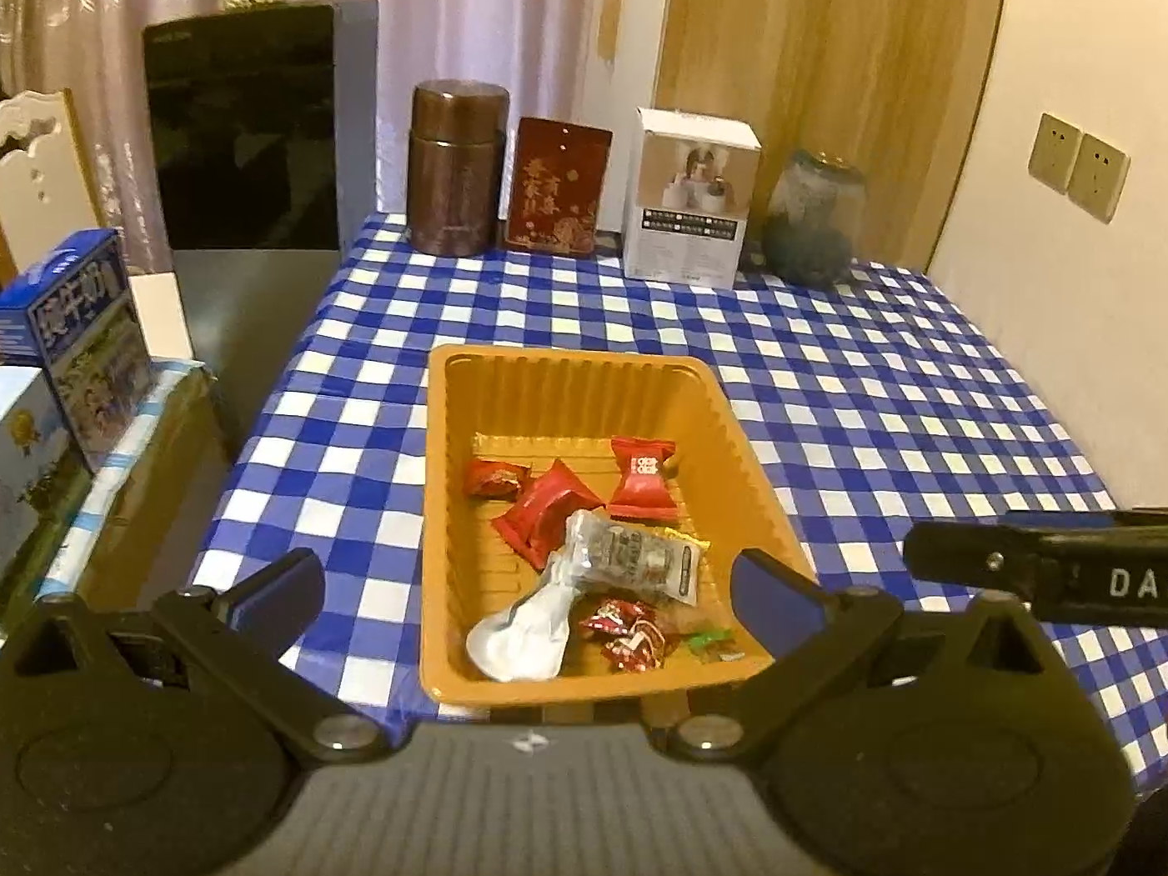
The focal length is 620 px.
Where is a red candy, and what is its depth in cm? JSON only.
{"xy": [533, 523], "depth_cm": 38.0}
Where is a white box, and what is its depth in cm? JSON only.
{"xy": [691, 166], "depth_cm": 62.6}
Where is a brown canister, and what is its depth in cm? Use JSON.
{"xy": [459, 121], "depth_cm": 62.7}
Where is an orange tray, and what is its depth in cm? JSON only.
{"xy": [533, 407], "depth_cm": 46.9}
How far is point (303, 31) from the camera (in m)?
0.695
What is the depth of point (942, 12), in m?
0.591
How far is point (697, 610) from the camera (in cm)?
35.6
